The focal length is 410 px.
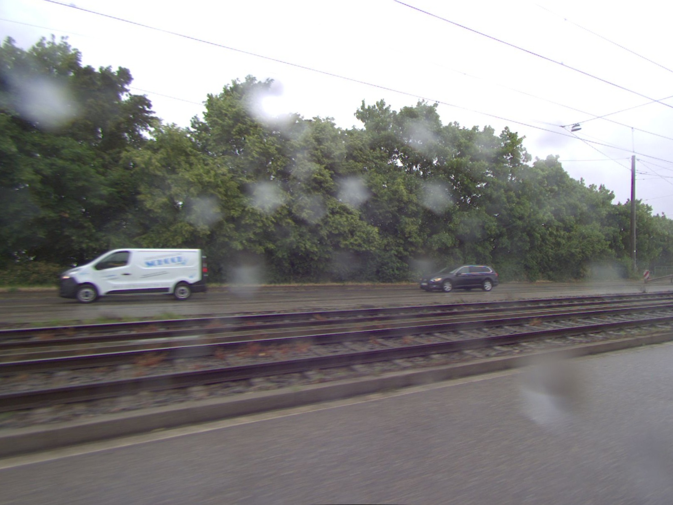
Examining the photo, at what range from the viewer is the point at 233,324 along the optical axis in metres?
7.93

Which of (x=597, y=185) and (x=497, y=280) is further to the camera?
(x=597, y=185)

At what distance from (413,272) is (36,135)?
72.4ft

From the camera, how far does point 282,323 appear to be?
7.42 meters

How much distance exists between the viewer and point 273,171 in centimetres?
2690

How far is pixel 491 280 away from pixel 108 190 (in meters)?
20.8

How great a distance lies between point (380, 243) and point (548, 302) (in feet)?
54.3

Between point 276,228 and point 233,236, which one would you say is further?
point 276,228

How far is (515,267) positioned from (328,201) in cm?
1679

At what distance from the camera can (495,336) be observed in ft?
22.7

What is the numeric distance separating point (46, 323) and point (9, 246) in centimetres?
1673

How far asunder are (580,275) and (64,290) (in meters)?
37.8

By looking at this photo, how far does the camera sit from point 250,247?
24.8m

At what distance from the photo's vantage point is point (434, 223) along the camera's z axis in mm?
30564

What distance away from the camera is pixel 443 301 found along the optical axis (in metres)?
12.3

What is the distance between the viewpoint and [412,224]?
2831 cm

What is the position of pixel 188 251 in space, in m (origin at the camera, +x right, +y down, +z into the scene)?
(-5.72, -0.04, 16.47)

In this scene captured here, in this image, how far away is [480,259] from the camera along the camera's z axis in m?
30.6

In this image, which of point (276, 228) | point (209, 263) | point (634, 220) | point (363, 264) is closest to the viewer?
point (209, 263)

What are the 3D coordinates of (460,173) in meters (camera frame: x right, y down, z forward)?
(9.15, -5.60, 30.00)

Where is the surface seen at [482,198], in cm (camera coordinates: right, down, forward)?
(1214, -427, 3365)

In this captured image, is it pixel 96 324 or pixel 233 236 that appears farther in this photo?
pixel 233 236

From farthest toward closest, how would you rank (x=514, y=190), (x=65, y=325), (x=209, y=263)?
(x=514, y=190), (x=209, y=263), (x=65, y=325)
